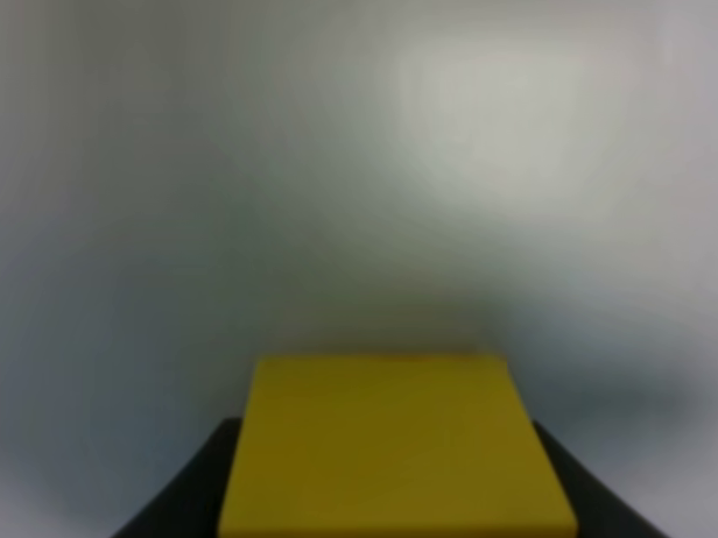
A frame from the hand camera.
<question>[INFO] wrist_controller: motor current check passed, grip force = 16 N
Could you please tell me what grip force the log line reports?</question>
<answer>The log line reports a grip force of 16 N.</answer>
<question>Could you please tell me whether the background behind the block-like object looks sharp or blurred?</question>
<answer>Blurred, out of focus</answer>
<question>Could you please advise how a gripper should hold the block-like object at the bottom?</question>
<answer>Gently, by its opposite sides</answer>
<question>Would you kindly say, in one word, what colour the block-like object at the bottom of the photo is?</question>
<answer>Yellow</answer>
<question>Depth estimate for pixel (177, 362), please. Use inches. Round it. Use a full sentence.</question>
<answer>The camera sees pixel (177, 362) at a depth of 5 inches.</answer>
<question>Looking at this photo, what's the depth of pixel (426, 68) (inches)? Round it. Use a full sentence.</question>
<answer>In this image, the depth of pixel (426, 68) is roughly 5 inches.</answer>
<question>Which of the two, the yellow cube @ (395, 457) or pixel (365, 330), is further from the camera? Use a full sentence.</question>
<answer>Between the yellow cube @ (395, 457) and pixel (365, 330), the object deeper in the scene is pixel (365, 330).</answer>
